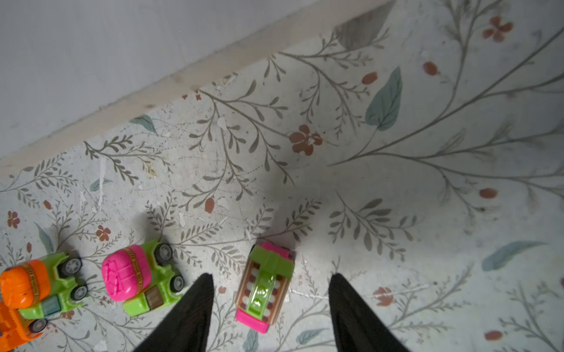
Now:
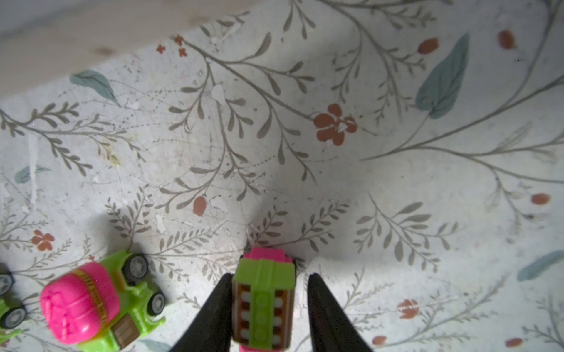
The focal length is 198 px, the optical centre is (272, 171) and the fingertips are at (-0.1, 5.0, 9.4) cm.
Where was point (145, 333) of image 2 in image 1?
[168, 303]
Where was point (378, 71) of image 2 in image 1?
[334, 99]
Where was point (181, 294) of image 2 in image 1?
[196, 277]
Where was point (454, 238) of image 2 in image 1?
[415, 230]
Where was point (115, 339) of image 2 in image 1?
[146, 301]
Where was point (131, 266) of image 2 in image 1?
[160, 251]
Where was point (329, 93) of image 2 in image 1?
[299, 117]
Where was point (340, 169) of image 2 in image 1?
[312, 173]
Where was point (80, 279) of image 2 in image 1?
[127, 254]
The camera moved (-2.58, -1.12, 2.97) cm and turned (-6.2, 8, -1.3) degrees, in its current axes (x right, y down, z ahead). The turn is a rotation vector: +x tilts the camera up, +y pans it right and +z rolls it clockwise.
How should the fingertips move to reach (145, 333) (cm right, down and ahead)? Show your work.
In image 1: (168, 303)
Lens distortion: small
With the camera's turn undone = (168, 303) rotated by (6.2, -8, 1.3) degrees = (135, 281)
Parallax in y = 281 - 333 = -52 px
Pixels from centre = 281 - 171 = 110 px
Depth = (focal length * move down - pixels from centre * move ahead) / parallax = (198 * (-1.12) - 110 * 2.97) / (-52) = (-221.76 - 326.7) / (-52) = -548.46 / (-52) = 10.5 cm
Right of the camera: about -6.7 cm
Down from the camera: about 8.1 cm
From the fingertips = (right, down, depth) - fingertips = (-6.7, 8.1, 10.5) - (-0.1, 5.0, 9.4) = (-6.6, 3.1, 1.1) cm
Would the fingertips close on that exact spot? no
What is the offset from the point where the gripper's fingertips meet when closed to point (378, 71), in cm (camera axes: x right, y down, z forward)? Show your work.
In image 1: (334, 99)
Lens distortion: small
With the camera's turn undone = (334, 99) rotated by (6.2, -8, 1.3) degrees = (309, 78)
Parallax in x = 309 - 378 = -69 px
Pixels from centre = 309 - 272 = 37 px
Depth = (focal length * move right - pixels from centre * move ahead) / parallax = (198 * (-2.58) - 37 * 2.97) / (-69) = (-510.84 - 109.89) / (-69) = -620.73 / (-69) = 9.0 cm
Right of the camera: about 4.9 cm
Down from the camera: about -4.3 cm
From the fingertips = (right, down, depth) - fingertips = (4.9, -4.3, 9.0) - (-0.1, 5.0, 9.4) = (5.0, -9.3, -0.4) cm
Would the fingertips close on that exact spot? no
